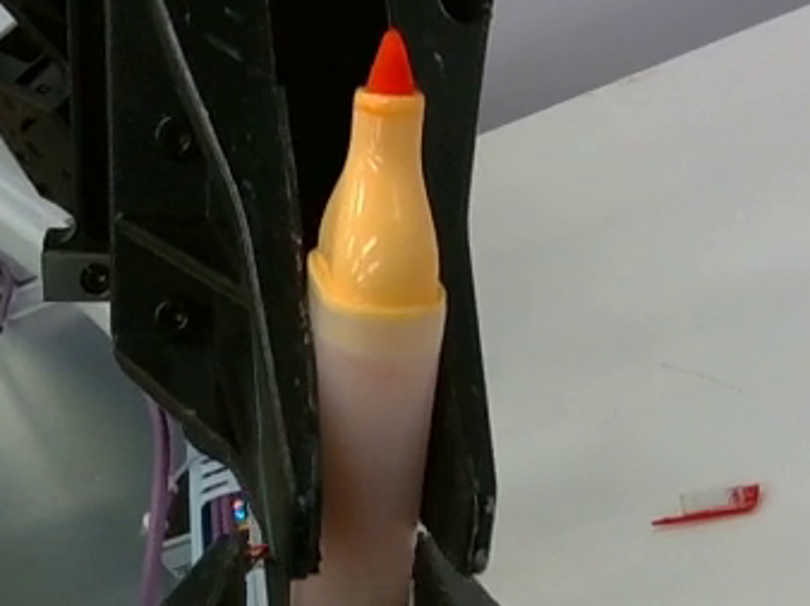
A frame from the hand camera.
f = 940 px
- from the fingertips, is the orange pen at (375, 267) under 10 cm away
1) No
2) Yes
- 2)
